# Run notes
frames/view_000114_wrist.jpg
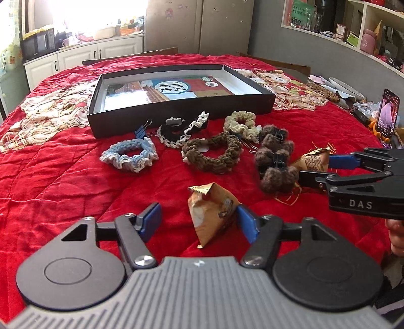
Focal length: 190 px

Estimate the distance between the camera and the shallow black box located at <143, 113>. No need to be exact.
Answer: About 25 centimeters
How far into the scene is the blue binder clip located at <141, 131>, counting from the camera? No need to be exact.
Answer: About 25 centimeters
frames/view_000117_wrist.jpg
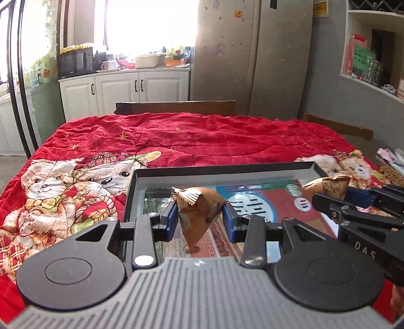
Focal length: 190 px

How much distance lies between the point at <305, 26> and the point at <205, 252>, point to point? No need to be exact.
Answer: About 166 centimeters
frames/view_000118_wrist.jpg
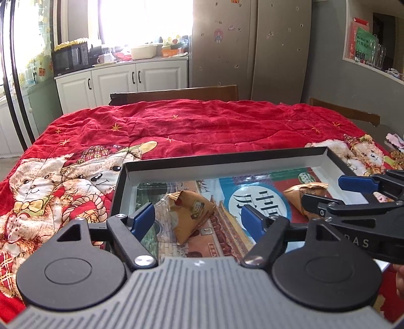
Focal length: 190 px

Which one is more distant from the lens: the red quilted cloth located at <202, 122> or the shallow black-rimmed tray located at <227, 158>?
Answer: The red quilted cloth
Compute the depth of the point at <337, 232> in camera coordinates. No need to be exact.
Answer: About 7 centimeters
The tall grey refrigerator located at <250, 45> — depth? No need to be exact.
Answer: About 111 centimeters
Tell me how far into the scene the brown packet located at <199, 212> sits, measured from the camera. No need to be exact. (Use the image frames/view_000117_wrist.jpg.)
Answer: About 14 centimeters
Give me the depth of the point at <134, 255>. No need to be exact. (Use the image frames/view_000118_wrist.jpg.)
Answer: About 6 centimeters
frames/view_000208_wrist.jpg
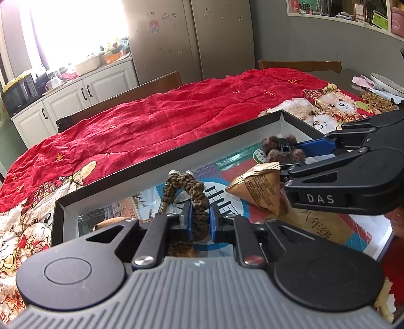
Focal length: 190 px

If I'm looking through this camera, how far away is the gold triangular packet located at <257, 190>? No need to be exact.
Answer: About 16 centimeters
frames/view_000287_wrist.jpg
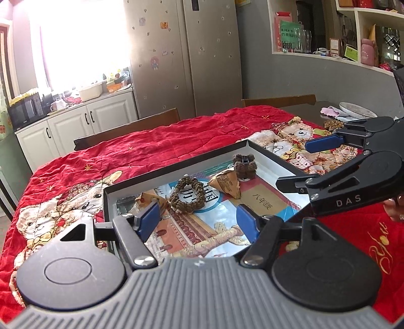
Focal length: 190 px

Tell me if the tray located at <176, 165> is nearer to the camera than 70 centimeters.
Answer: Yes
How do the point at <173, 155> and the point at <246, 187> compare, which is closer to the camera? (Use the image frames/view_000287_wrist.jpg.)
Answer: The point at <246, 187>
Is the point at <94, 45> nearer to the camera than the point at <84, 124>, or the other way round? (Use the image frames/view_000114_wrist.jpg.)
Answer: The point at <84, 124>
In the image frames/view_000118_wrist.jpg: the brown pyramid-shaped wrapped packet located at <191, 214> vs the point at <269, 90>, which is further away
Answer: The point at <269, 90>
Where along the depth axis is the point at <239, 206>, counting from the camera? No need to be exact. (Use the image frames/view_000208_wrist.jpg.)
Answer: About 18 centimeters
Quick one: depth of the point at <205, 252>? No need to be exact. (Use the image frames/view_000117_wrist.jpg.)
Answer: About 20 centimeters
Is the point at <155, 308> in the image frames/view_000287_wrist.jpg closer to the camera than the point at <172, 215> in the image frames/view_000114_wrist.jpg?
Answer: Yes
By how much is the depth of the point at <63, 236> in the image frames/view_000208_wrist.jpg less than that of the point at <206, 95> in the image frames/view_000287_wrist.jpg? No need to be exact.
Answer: 134 centimeters
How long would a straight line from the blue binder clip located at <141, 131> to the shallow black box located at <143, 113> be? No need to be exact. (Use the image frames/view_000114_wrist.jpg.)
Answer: About 3 centimeters
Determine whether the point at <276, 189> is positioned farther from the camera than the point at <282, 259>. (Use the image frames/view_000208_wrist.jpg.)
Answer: Yes
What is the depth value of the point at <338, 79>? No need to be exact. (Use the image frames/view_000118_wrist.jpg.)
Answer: About 96 centimeters
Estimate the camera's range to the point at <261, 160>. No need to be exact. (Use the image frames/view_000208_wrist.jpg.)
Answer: About 22 centimeters
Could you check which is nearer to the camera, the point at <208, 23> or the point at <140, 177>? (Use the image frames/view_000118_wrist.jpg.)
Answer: The point at <140, 177>
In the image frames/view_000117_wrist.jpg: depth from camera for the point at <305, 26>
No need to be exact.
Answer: About 103 centimeters
